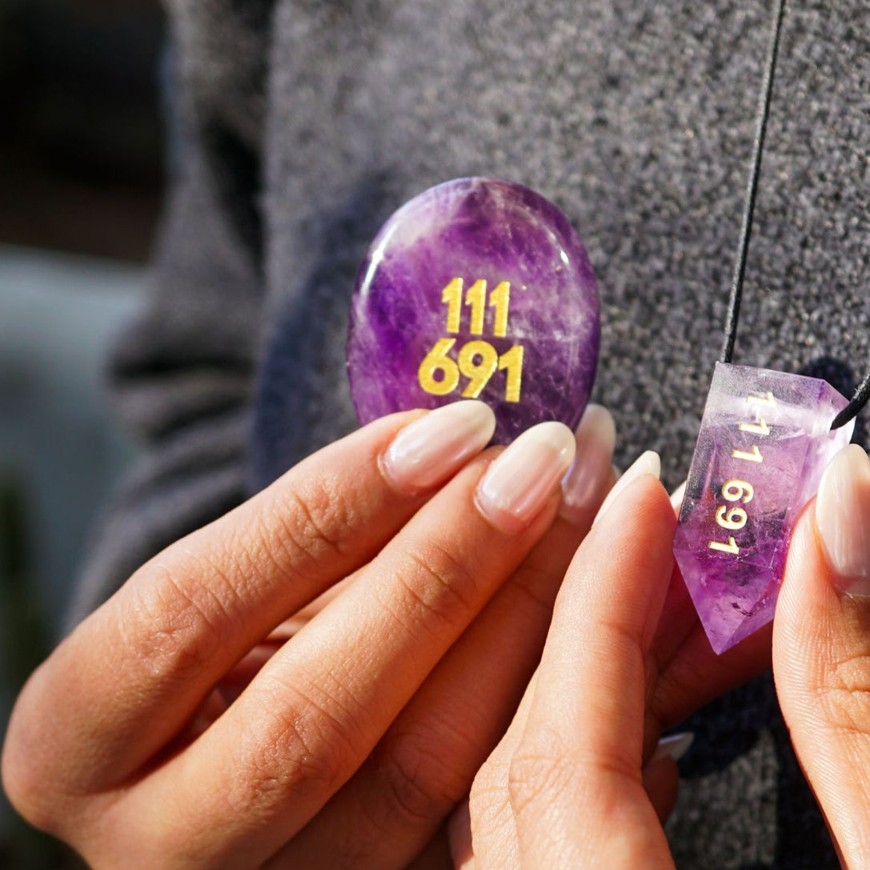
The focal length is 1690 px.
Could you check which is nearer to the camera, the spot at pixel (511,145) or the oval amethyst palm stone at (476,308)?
oval amethyst palm stone at (476,308)
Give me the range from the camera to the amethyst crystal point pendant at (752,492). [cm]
20.6
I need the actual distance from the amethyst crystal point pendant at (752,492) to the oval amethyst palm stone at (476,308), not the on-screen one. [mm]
48
